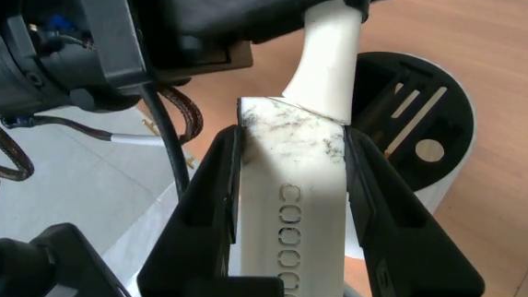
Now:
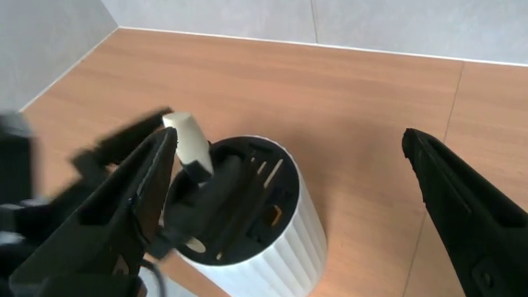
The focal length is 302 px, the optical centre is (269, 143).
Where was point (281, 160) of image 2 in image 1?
[443, 89]
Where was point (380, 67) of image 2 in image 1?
[527, 12]
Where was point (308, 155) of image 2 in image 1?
hidden
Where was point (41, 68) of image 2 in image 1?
out of view
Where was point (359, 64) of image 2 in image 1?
[499, 5]
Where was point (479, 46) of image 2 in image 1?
out of view
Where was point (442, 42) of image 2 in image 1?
out of view
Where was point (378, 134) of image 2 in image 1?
[512, 92]
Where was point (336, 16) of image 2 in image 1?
out of view
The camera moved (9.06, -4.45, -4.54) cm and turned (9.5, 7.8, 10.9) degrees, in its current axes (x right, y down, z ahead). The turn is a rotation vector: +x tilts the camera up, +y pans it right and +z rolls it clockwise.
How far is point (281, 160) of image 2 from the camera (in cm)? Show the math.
Same point in image 1: (443, 89)
Lens distortion: small
Corrected for the turn = (443, 89) rotated by (-9.5, -7.8, -10.9) degrees = (382, 116)
Disparity in x = 382 − 281 = 101 px
Pixels from centre = 382 − 269 = 113 px
Depth = (focal length × move right − pixels from centre × move ahead) / disparity = (302 × 9.06 − 113 × (-4.54)) / 101 = (2736.12 − (-513.02)) / 101 = 3249.14 / 101 = 32.2 cm
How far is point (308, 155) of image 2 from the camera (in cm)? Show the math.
Same point in image 1: hidden, so can't triangulate
Depth ≈ 57.0 cm
